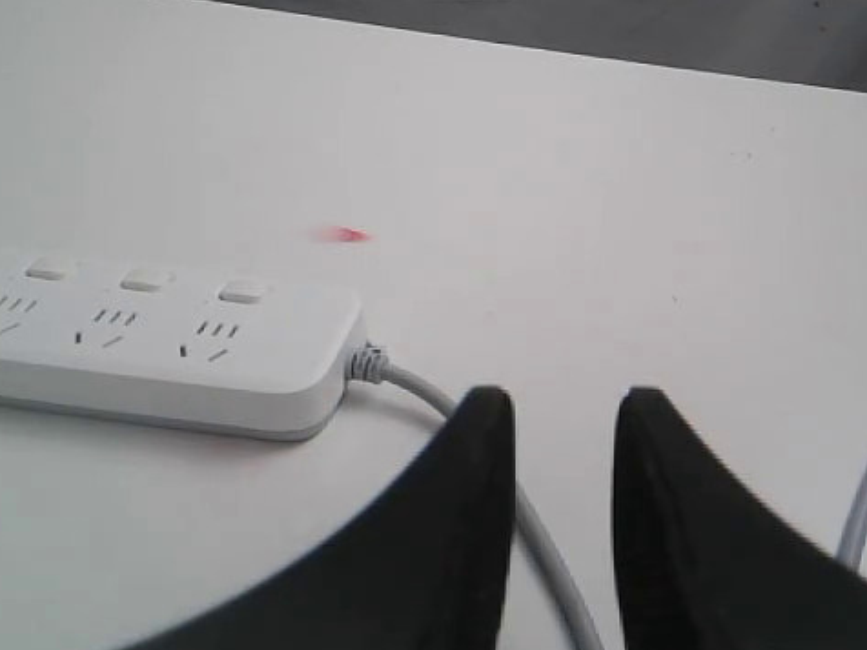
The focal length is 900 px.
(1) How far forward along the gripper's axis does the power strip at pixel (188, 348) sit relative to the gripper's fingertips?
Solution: about 216 millimeters
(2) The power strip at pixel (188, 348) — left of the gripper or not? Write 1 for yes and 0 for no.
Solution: 1
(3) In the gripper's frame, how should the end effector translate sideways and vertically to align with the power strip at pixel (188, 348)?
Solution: 141 millimeters left, then 86 millimeters down
